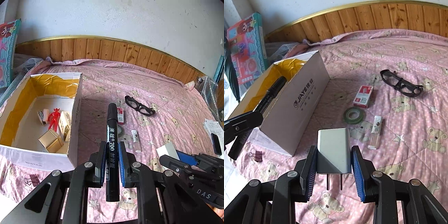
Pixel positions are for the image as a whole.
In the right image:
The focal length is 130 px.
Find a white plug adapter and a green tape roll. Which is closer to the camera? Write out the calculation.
White plug adapter: pixel (334, 150), depth ≈ 11.1 cm
Green tape roll: pixel (354, 114), depth ≈ 31.8 cm
Depths: 11.1 < 31.8
Closer to the camera: white plug adapter
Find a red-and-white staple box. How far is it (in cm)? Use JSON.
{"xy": [363, 96], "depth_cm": 33.5}
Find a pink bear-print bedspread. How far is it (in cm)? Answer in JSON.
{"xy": [440, 123], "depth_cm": 22.3}
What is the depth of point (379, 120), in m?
0.279
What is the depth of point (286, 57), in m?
0.692
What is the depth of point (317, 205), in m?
0.204
